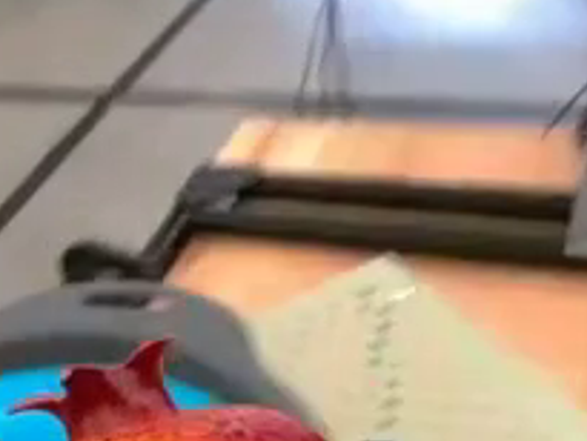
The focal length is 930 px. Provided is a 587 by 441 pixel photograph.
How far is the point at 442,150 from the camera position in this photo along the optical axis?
830 mm

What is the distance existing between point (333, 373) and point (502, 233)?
13.19 inches

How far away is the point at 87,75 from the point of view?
313.0 cm

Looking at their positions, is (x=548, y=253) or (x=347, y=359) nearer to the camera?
(x=347, y=359)

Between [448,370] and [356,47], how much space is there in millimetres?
2708

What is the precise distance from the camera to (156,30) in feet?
11.04

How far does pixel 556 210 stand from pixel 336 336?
0.35m

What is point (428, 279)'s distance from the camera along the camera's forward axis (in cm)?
68.8

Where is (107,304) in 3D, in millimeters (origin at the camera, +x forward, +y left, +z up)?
(328, 67, -30)

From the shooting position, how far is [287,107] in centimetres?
277.9

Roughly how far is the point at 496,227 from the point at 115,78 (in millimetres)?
2532

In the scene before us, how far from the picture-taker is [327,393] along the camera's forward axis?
38.8cm

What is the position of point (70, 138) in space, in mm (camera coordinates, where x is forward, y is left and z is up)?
(2785, 679, 250)

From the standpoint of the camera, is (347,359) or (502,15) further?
(502,15)

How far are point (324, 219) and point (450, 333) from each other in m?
0.33

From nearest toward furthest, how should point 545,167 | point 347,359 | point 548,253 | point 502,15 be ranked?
point 347,359 → point 548,253 → point 545,167 → point 502,15

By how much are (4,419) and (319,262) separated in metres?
0.43

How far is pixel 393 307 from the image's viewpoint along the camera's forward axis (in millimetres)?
430

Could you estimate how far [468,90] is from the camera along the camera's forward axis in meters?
2.73

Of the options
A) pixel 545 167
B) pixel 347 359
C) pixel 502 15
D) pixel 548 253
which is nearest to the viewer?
pixel 347 359

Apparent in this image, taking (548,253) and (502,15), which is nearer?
(548,253)

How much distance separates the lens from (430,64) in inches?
113.40

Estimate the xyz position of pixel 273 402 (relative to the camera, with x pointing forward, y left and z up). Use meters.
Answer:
(0.277, 0.006, -0.054)
